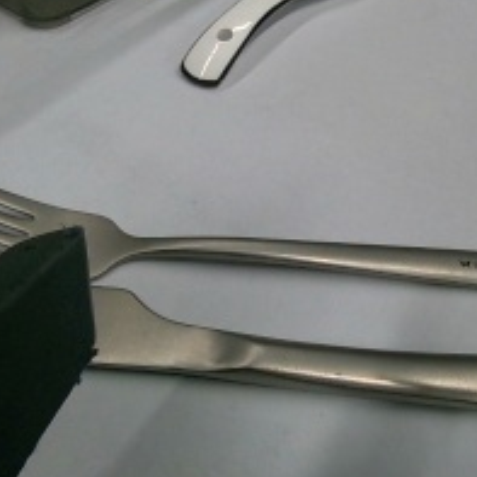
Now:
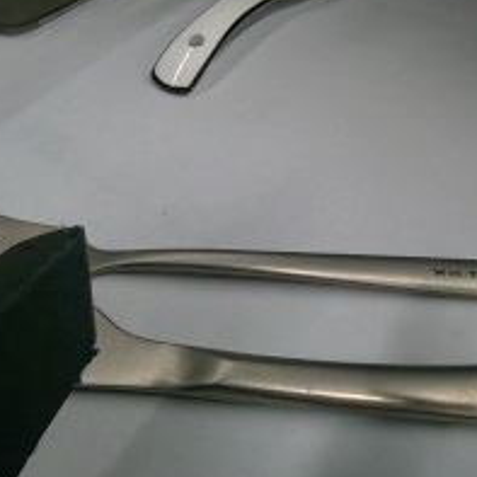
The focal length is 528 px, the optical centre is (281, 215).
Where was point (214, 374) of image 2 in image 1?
[245, 357]
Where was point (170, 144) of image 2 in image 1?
[199, 135]
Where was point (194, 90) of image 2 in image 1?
[223, 83]
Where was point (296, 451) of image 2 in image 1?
[324, 433]
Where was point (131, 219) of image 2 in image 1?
[162, 207]
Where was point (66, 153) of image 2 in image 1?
[99, 143]
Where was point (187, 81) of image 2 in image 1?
[216, 74]
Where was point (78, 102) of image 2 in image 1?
[110, 94]
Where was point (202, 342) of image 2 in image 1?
[231, 326]
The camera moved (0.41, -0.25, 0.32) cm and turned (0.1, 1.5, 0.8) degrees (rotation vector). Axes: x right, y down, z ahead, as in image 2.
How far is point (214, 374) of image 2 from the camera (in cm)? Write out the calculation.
Same point in image 1: (245, 357)
Lens distortion: small
Corrected for the turn = (245, 357) rotated by (-0.1, -1.5, -0.8) degrees = (233, 359)
Parallax in x = 233 - 214 = 19 px
Pixels from centre = 233 - 281 = -48 px
Depth = (focal length * move right - pixels from centre * move ahead) / parallax = (528 * 0.41 - (-48) * 0.32) / 19 = (216.48 - (-15.36)) / 19 = 231.84 / 19 = 12.2 cm
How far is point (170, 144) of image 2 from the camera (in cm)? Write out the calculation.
Same point in image 1: (199, 135)
Lens distortion: small
Corrected for the turn = (199, 135) rotated by (-0.1, -1.5, -0.8) degrees = (184, 137)
Parallax in x = 184 - 170 = 14 px
Pixels from centre = 184 - 281 = -97 px
Depth = (focal length * move right - pixels from centre * move ahead) / parallax = (528 * 0.41 - (-97) * 0.32) / 14 = (216.48 - (-31.04)) / 14 = 247.52 / 14 = 17.7 cm
